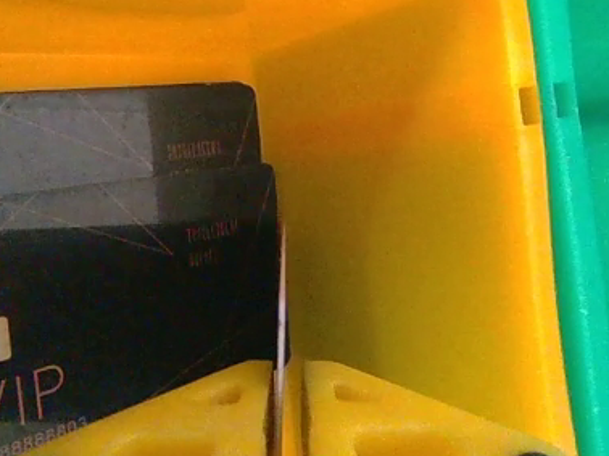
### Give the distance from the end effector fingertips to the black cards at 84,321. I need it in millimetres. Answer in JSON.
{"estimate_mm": 56}

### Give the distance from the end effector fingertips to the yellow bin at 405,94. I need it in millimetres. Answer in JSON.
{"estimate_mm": 62}

